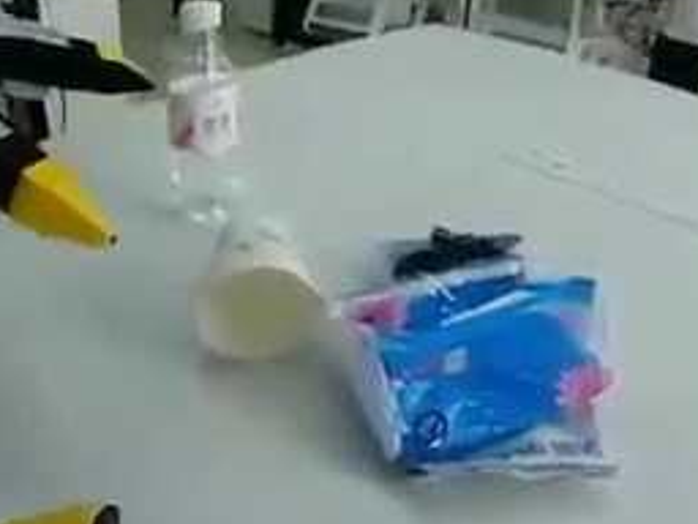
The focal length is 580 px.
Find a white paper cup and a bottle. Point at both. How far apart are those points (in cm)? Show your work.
White paper cup: pixel (254, 309), depth: about 31.4 cm
Bottle: pixel (200, 83), depth: about 38.9 cm
Gap across the image: about 17.6 cm
Depth gap = 38.9 - 31.4 = 7.5 cm
Total distance = sqrt(gap across the image^2 + depth gap^2) = sqrt(17.6^2 + 7.5^2) = 19.1 cm
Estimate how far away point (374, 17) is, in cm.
261.2
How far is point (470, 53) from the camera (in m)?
1.019
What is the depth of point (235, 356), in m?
0.329
